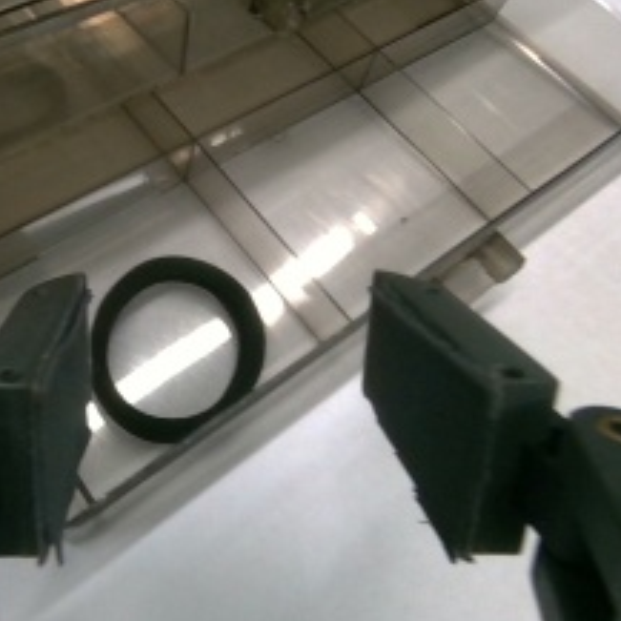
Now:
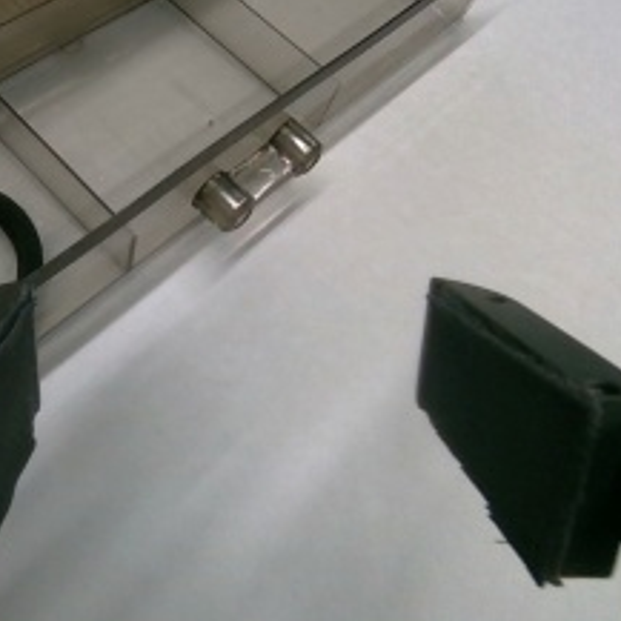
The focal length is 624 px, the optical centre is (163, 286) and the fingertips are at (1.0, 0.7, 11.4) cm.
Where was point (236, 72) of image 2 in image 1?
[425, 172]
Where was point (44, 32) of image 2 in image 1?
[260, 126]
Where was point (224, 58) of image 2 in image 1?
[414, 156]
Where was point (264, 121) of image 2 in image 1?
[474, 238]
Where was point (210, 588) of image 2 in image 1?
out of view
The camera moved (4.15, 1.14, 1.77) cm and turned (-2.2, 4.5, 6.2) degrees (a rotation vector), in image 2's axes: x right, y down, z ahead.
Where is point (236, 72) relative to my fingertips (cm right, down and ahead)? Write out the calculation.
In image 1: (425, 172)
Lens distortion: small
With the camera's turn undone = (425, 172) rotated by (2.2, -4.5, -6.2) degrees = (356, 126)
Parallax in x = 356 - 236 = 120 px
Pixels from centre = 356 - 163 = 193 px
Depth = (focal length · move right - pixels from centre · move ahead) / parallax = (624 · 4.15 - 193 · 1.77) / 120 = (2589.6 - 341.61) / 120 = 2247.99 / 120 = 18.7 cm
Right of the camera = (x - centre x) · depth / focal length = (236 - 163) · 18.7 / 624 = 2.2 cm
Down from the camera = (y - centre y) · depth / focal length = (72 - 286) · 18.7 / 624 = -6.4 cm
Offset = (right, down, depth) - fingertips = (2.2, -6.4, 18.7) - (1.0, 0.7, 11.4) = (1.2, -7.1, 7.3) cm
If I closed now, would that point be between the fingertips? no
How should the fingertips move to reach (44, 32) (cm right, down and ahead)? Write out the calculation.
In image 1: (260, 126)
Lens distortion: small
With the camera's turn undone = (260, 126) rotated by (2.2, -4.5, -6.2) degrees = (192, 95)
Parallax in x = 192 - 44 = 148 px
Pixels from centre = 192 - 163 = 29 px
Depth = (focal length · move right - pixels from centre · move ahead) / parallax = (624 · 4.15 - 29 · 1.77) / 148 = (2589.6 - 51.33) / 148 = 2538.27 / 148 = 17.2 cm
Right of the camera = (x - centre x) · depth / focal length = (44 - 163) · 17.2 / 624 = -3.3 cm
Down from the camera = (y - centre y) · depth / focal length = (32 - 286) · 17.2 / 624 = -7.0 cm
Offset = (right, down, depth) - fingertips = (-3.3, -7.0, 17.2) - (1.0, 0.7, 11.4) = (-4.3, -7.7, 5.8) cm
If I closed now, would that point be between the fingertips? no
